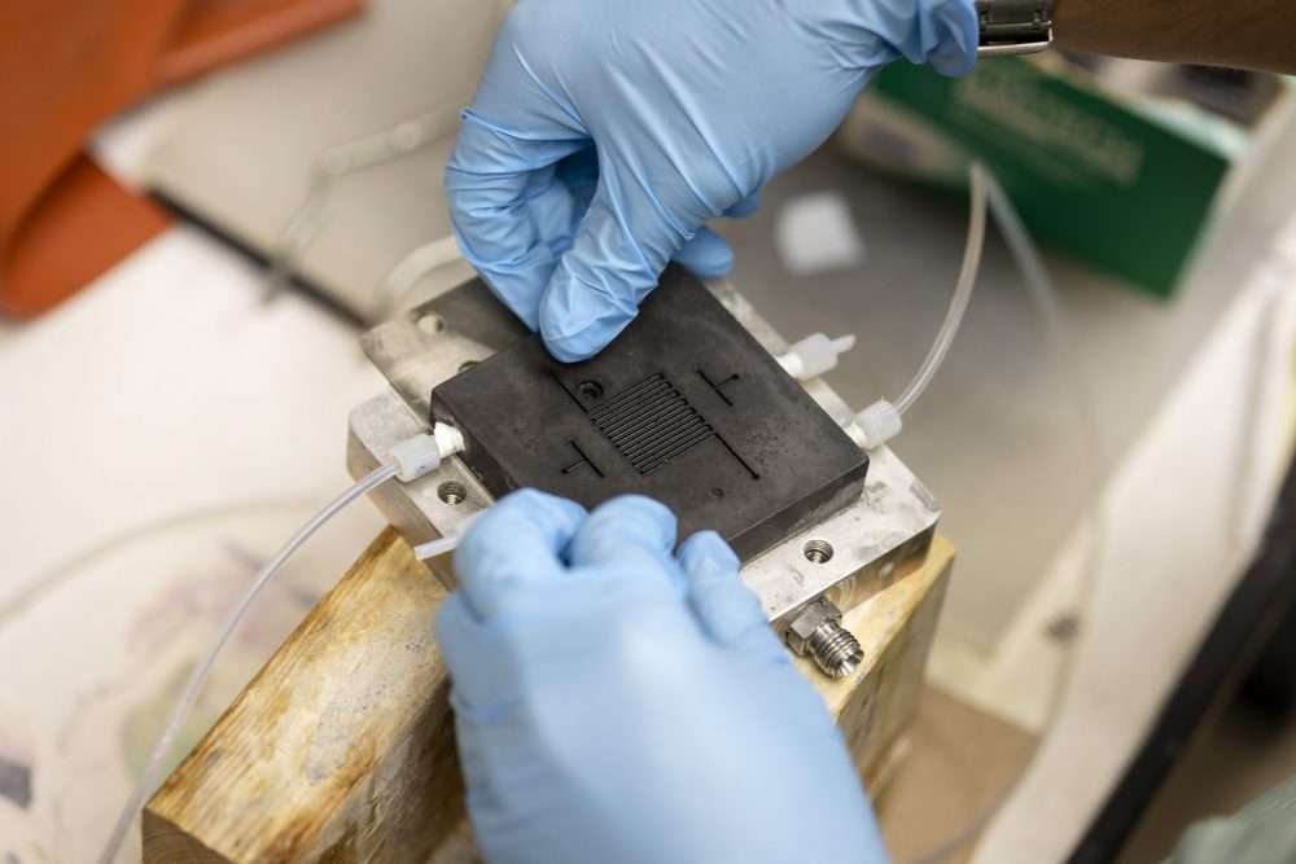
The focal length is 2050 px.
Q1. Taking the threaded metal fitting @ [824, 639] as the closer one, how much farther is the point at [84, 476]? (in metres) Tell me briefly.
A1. 0.164m.

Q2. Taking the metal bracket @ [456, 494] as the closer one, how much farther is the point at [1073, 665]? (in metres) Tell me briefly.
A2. 0.153m.

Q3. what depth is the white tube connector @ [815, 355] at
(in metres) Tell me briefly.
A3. 0.487m or so.

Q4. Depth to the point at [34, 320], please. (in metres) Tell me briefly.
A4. 0.646m or so.

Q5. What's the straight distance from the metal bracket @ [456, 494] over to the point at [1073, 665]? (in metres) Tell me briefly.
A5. roughly 0.235m

